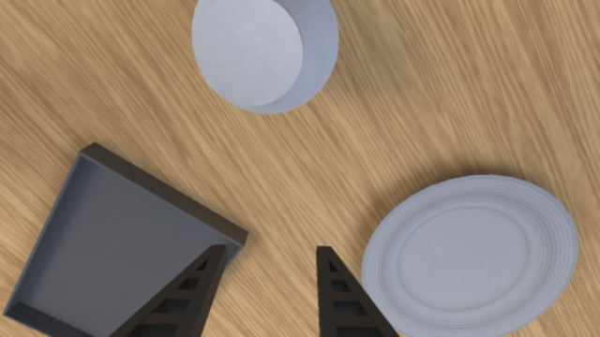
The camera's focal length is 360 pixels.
### For the plate located at (471,257), give the up-or-down offset from the gripper's boresight in the wrist image.
Down: 8.6 centimeters.

### For the bottle located at (265,51), give the up-or-down offset from the gripper's boresight in the wrist image.
Up: 6.1 centimeters.

### For the point at (572,88), give the up-or-down offset from the gripper's boresight in the wrist image.
Up: 3.6 centimeters.

### side-to-side offset of the plate located at (471,257) from fingertips
Right: 13.2 centimeters.

### Moving forward 21 centimeters along where it's aimed, does the hand stay short of the tray located at (112,247)? Reply YES or NO.
NO.

### Determine how far the end effector tips are from the point at (67,191).
19.8 centimeters.

